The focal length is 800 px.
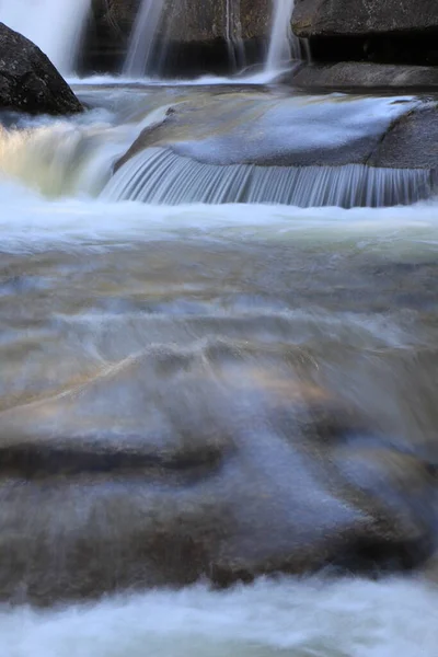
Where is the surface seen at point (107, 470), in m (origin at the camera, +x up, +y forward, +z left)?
(-0.34, 1.92, 0.27)

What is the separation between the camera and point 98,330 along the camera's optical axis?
2.81 metres

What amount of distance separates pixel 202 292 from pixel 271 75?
878 cm

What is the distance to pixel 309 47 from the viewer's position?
11.4 metres

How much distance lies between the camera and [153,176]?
6.40 m

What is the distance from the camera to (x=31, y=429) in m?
1.99

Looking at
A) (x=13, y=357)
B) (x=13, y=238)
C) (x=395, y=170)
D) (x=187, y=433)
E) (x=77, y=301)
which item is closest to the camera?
(x=187, y=433)

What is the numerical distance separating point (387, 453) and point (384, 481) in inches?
4.9

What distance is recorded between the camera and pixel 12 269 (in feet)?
12.5

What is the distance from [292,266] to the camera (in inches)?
160

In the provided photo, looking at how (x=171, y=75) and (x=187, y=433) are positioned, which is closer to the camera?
(x=187, y=433)

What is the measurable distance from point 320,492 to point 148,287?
1.78 metres

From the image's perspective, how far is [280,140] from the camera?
252 inches

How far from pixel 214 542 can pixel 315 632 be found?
30 cm

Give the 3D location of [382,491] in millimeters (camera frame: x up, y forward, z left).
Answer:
(-392, 1931, -395)

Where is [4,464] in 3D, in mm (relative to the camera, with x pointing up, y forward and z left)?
(-328, 1929, 516)

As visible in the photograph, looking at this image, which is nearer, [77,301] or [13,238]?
[77,301]

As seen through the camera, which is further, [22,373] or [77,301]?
[77,301]

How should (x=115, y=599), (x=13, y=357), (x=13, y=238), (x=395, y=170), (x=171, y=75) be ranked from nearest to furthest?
(x=115, y=599) < (x=13, y=357) < (x=13, y=238) < (x=395, y=170) < (x=171, y=75)

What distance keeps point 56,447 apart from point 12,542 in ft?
0.85

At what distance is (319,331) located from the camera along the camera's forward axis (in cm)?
289

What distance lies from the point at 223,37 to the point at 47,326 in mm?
10602

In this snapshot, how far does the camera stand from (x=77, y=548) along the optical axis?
1.77 metres
